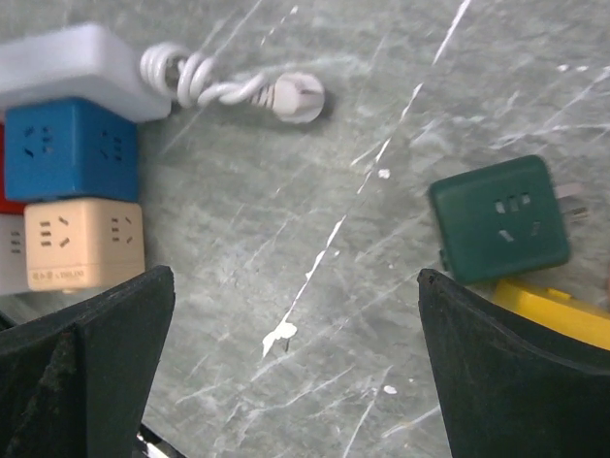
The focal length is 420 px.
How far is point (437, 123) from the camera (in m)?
0.267
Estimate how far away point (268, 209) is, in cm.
29.5
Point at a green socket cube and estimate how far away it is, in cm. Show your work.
Pixel: (495, 205)
Opposite edges: (441, 236), (558, 206)
Span in the image = √((558 − 441)² + (236 − 206)²) = 121 px
Physical span ≈ 5.6 cm
Depth = focal length × physical span / span in the image = 420 × 5.6 / 121 = 19.4 cm
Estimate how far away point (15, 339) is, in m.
0.082
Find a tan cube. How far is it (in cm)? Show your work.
Pixel: (83, 232)
Opposite edges: (82, 198), (87, 287)
Span in the image = √((87 − 82)² + (287 − 198)²) = 89 px
Physical span ≈ 5.6 cm
Depth = focal length × physical span / span in the image = 420 × 5.6 / 89 = 26.4 cm
